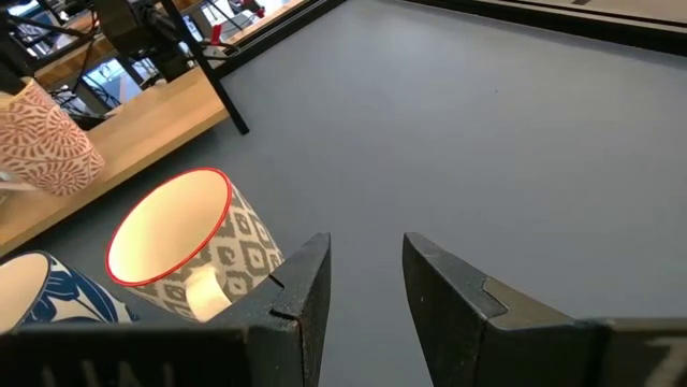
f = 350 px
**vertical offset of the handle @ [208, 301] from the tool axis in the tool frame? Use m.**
The gripper should go 0.056 meters down.

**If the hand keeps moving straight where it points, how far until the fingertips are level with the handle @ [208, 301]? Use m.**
0.050 meters in the pointing direction.

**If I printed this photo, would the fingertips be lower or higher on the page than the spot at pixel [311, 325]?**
In the photo, the fingertips appear higher than the spot at pixel [311, 325].

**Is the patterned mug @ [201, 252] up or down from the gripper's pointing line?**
Move down.

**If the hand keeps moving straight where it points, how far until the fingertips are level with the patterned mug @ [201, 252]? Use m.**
0.059 meters in the pointing direction.

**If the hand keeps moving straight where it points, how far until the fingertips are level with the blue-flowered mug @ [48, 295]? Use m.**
0.085 meters in the pointing direction.

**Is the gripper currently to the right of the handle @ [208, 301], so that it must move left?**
Yes

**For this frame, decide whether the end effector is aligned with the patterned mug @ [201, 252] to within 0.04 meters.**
No

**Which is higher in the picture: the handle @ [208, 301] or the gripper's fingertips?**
The gripper's fingertips are higher in the picture.

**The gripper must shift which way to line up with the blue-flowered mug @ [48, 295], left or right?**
Hmm, left.

